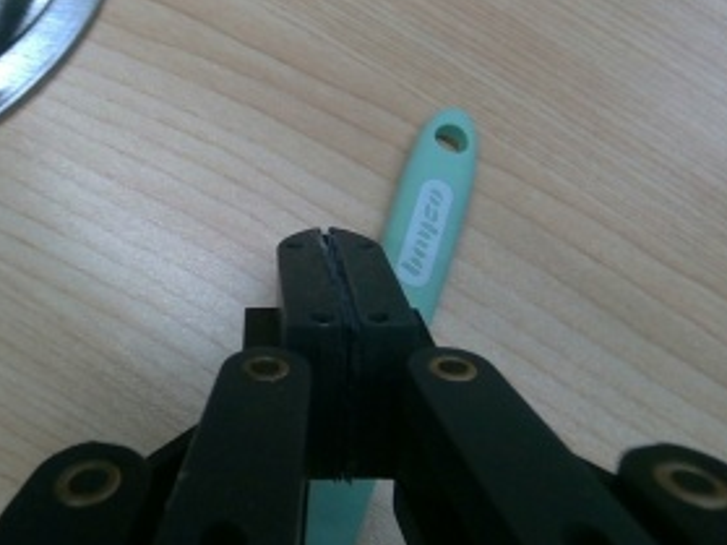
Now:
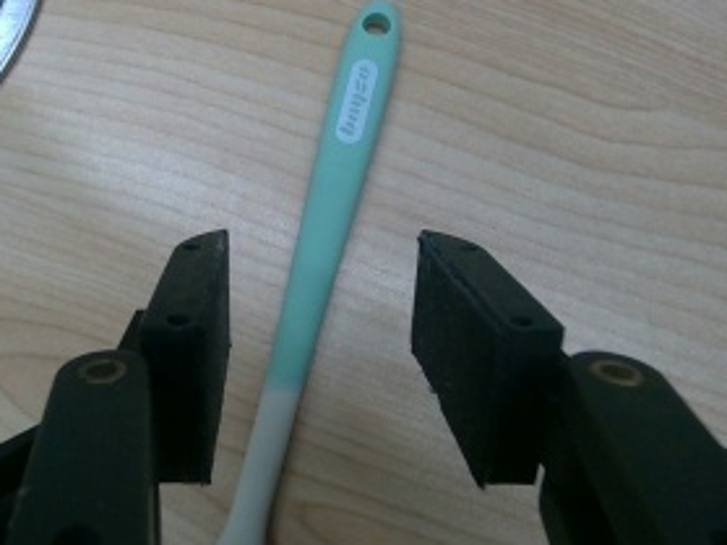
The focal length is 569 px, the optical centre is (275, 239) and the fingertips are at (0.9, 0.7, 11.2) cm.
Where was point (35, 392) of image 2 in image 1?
out of view
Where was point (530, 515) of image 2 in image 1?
out of view
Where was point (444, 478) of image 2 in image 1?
out of view
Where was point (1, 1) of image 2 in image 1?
[40, 13]
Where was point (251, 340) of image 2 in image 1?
out of view
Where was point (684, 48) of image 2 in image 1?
out of view
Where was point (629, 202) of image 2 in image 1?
out of view
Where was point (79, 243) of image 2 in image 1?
[66, 358]
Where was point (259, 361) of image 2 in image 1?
out of view
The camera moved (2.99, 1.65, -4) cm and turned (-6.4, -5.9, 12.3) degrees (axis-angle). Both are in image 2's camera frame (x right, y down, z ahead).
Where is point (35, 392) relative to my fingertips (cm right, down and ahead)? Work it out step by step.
In image 1: out of view, so can't triangulate
Depth by eye: about 14.9 cm
Right of the camera = (x - centre x) * depth / focal length = (35 - 275) * 14.9 / 569 = -6.3 cm
Down from the camera = (y - centre y) * depth / focal length = (392 - 239) * 14.9 / 569 = 4.0 cm
From the fingertips = (right, down, depth) - fingertips = (-6.3, 4.0, 14.9) - (0.9, 0.7, 11.2) = (-7.2, 3.3, 3.7) cm
Would closing now pinch that exact spot? no
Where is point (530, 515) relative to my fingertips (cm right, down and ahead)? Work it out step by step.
In image 1: out of view, so can't triangulate
Depth by eye: about 13.4 cm
Right of the camera = (x - centre x) * depth / focal length = (530 - 275) * 13.4 / 569 = 6.0 cm
Down from the camera = (y - centre y) * depth / focal length = (515 - 239) * 13.4 / 569 = 6.5 cm
From the fingertips = (right, down, depth) - fingertips = (6.0, 6.5, 13.4) - (0.9, 0.7, 11.2) = (5.1, 5.8, 2.2) cm
Would closing now pinch that exact spot? no
